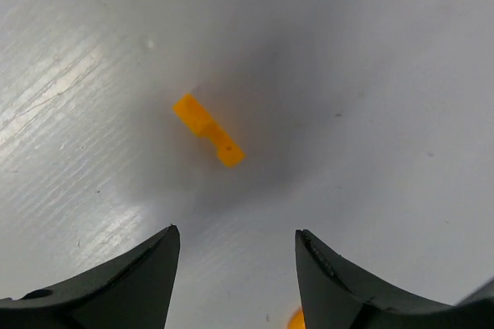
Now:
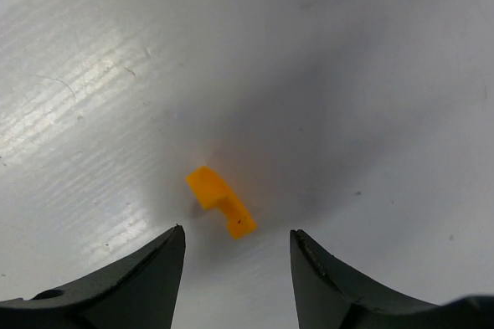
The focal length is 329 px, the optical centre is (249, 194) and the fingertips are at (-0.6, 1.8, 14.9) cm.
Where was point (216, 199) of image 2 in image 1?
[204, 127]
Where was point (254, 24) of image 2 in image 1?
out of view
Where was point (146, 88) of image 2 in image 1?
[118, 18]
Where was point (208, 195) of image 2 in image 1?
[196, 120]
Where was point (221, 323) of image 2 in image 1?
[221, 264]
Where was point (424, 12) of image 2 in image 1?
out of view
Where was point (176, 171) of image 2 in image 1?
[160, 101]
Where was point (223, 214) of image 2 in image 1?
[212, 142]
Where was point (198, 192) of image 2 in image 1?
[187, 120]
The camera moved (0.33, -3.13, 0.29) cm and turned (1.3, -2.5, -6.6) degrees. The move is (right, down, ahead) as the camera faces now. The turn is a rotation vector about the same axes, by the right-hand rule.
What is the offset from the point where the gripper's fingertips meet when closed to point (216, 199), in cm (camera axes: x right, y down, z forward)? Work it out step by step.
Match in image 1: (204, 127)
Lens distortion: small
Without the rotation = (204, 127) rotated by (-1.3, 2.5, 6.6) degrees = (226, 131)
Shift in y = 131 − 199 = -68 px
Pixels from centre = 131 − 194 = -63 px
Depth = (focal length × move down − pixels from centre × move ahead) ÷ shift = (329 × (-3.13) − (-63) × 0.29) ÷ (-68) = (-1029.77 − (-18.27)) ÷ (-68) = -1011.5 ÷ (-68) = 14.9 cm
Right of the camera = (x − centre x) × depth ÷ focal length = (216 − 249) × 14.9 ÷ 329 = -1.5 cm
Down from the camera = (y − centre y) × depth ÷ focal length = (199 − 194) × 14.9 ÷ 329 = 0.2 cm
Offset = (right, down, depth) − fingertips = (-1.5, 0.2, 14.9) − (-0.6, 1.8, 14.9) = (-0.9, -1.6, 0.0) cm
Between the fingers? maybe
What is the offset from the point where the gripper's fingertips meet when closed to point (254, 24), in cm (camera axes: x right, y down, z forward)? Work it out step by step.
Match in image 1: out of view, so can't triangulate
Depth by eye ≈ 13.1 cm
Right of the camera = (x − centre x) × depth ÷ focal length = (254 − 249) × 13.1 ÷ 329 = 0.2 cm
Down from the camera = (y − centre y) × depth ÷ focal length = (24 − 194) × 13.1 ÷ 329 = -6.8 cm
Offset = (right, down, depth) − fingertips = (0.2, -6.8, 13.1) − (-0.6, 1.8, 14.9) = (0.8, -8.6, -1.8) cm
Between the fingers? no
